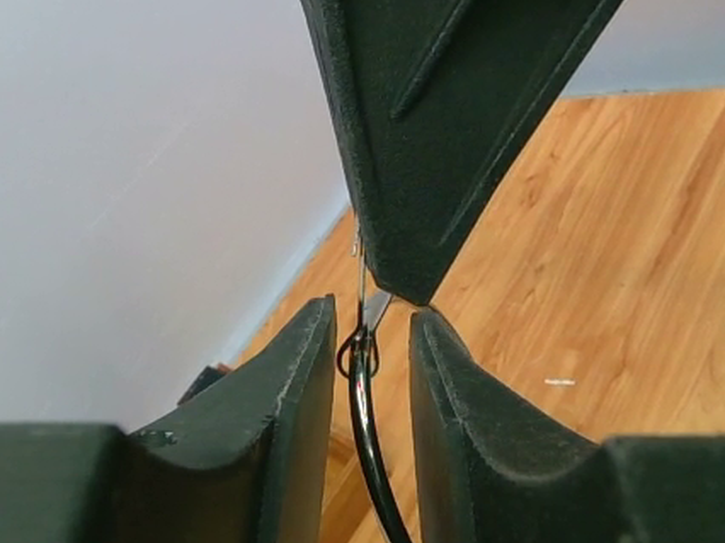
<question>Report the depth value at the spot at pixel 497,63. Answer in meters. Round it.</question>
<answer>~0.13 m</answer>
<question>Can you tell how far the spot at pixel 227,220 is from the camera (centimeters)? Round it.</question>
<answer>~83 cm</answer>
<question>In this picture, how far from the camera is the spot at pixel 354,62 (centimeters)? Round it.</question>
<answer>~12 cm</answer>
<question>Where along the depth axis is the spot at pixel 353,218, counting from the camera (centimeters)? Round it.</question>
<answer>~90 cm</answer>
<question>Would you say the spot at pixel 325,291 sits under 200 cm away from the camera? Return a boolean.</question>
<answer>true</answer>
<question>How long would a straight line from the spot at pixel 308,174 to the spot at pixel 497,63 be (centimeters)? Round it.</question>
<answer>~79 cm</answer>
